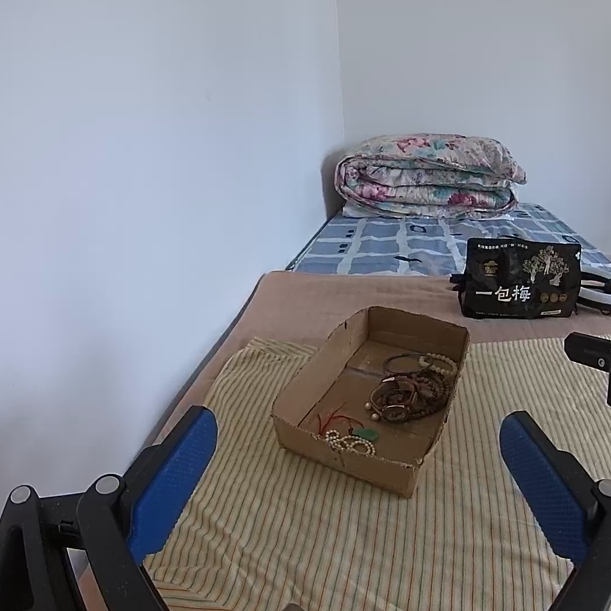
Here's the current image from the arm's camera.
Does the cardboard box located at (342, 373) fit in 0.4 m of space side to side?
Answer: yes
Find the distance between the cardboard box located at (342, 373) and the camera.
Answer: 0.50 m
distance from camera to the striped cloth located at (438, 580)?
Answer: 0.24 m
